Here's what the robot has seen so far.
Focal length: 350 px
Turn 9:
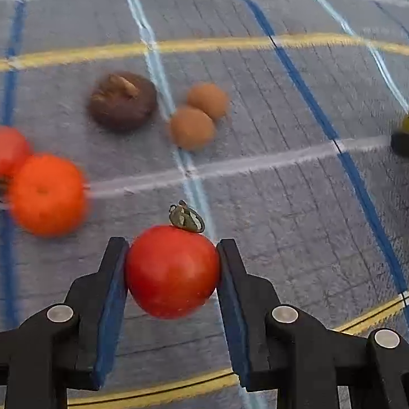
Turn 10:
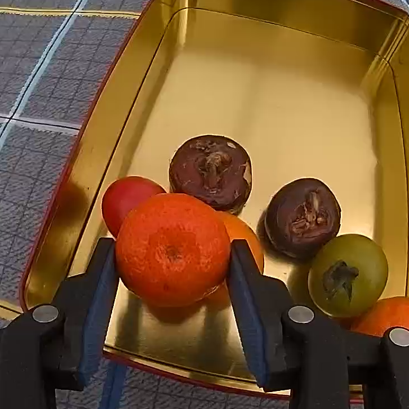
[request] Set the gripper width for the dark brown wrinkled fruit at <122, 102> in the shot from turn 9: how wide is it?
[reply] 3.9 centimetres
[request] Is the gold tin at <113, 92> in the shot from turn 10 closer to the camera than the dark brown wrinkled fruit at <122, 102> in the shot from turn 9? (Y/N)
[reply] Y
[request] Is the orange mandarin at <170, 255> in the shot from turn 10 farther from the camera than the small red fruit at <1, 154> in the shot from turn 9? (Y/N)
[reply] N
